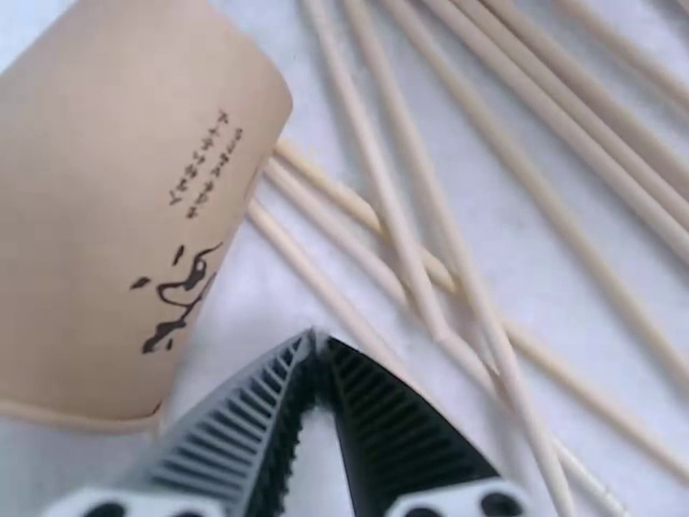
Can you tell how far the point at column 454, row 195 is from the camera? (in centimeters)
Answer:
13.4 cm
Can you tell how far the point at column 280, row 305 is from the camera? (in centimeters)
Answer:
13.6 cm
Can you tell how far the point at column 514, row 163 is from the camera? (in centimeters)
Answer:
13.3 cm
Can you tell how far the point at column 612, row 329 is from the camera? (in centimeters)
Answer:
12.8 cm
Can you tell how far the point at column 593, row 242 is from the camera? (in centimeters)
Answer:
12.9 cm
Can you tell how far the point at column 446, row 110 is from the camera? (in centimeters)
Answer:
13.6 cm
